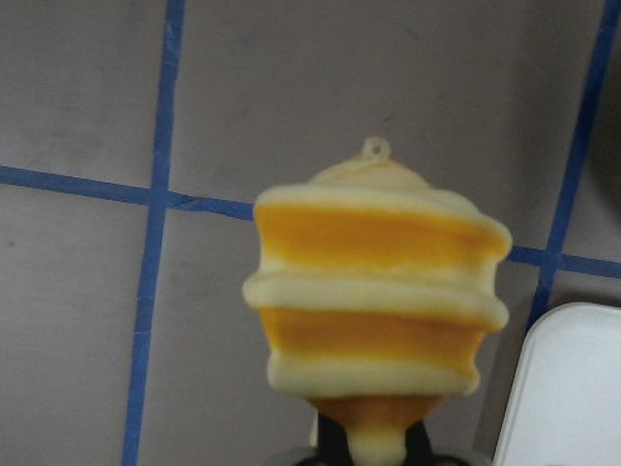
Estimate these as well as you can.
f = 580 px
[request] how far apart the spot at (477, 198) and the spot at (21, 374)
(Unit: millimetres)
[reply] 299 mm
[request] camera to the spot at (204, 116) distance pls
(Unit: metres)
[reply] 0.328 m
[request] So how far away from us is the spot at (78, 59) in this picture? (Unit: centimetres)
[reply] 31.9 cm
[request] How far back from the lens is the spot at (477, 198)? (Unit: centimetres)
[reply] 34.2 cm
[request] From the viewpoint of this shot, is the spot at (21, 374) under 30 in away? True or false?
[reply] true
